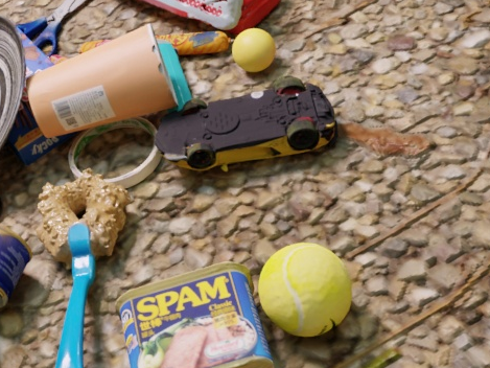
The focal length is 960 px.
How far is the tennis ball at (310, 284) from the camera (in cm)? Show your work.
Edges: (304, 242), (304, 337)
Real size: about 6.7 cm
Size in the image = 337 - 242 = 95 px
Depth = focal length * real size / size in the image = 960 * 6.7 / 95 = 67.7 cm
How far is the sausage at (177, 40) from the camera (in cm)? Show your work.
Edges: (78, 51), (230, 41)
Real size: about 15.2 cm
Size in the image = sqrt((230 - 78)^2 + (51 - 41)^2) = 152 px
Depth = focal length * real size / size in the image = 960 * 15.2 / 152 = 96.0 cm
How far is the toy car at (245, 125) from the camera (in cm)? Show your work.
Edges: (155, 144), (333, 108)
Real size: about 15.6 cm
Size in the image = sqrt((333 - 155)^2 + (144 - 108)^2) = 182 px
Depth = focal length * real size / size in the image = 960 * 15.6 / 182 = 82.3 cm
